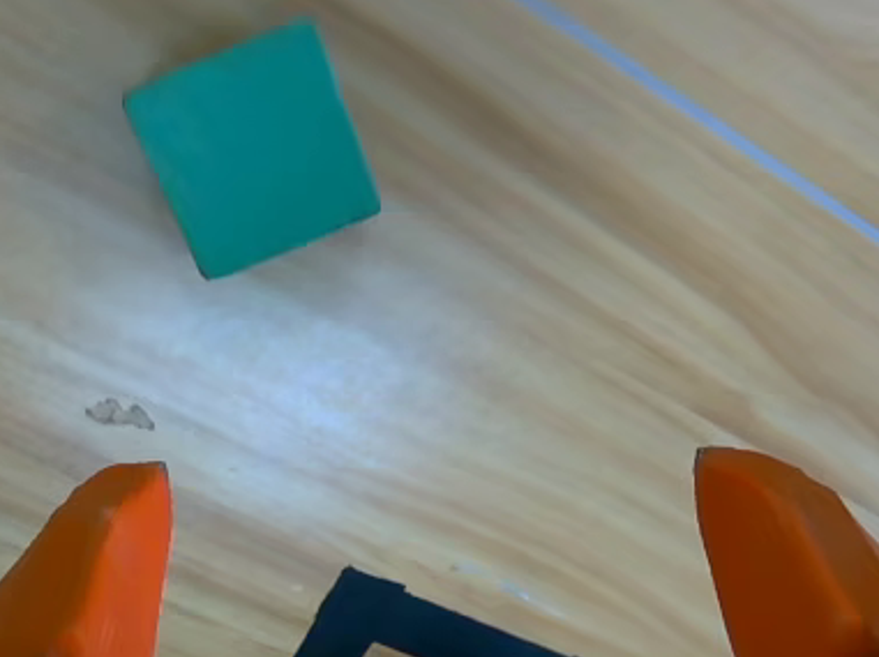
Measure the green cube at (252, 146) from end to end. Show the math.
Physical size ≈ 4.0 cm
Opposite edges: (214, 53), (295, 247)
Apparent size = √((295 - 214)² + (247 - 53)²) = 210 px
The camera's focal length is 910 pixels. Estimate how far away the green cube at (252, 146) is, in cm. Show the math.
Depth = focal length · physical size / apparent size = 910 · 4.0 / 210 = 17.3 cm
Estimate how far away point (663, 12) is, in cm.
21.8
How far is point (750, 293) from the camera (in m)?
0.250
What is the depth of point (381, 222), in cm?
22.9
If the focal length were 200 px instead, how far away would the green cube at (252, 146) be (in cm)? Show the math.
Depth = focal length · physical size / apparent size = 200 · 4.0 / 210 = 3.8 cm
